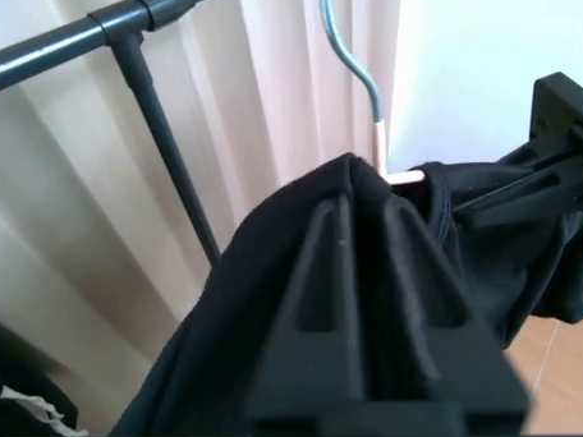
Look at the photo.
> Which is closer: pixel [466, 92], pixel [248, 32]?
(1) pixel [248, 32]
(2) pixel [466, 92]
1
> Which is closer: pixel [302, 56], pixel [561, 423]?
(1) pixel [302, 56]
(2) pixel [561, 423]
1
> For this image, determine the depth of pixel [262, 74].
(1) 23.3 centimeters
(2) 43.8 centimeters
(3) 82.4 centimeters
3
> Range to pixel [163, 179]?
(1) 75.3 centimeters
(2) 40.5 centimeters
1
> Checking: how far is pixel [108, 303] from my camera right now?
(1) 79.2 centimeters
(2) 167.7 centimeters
1
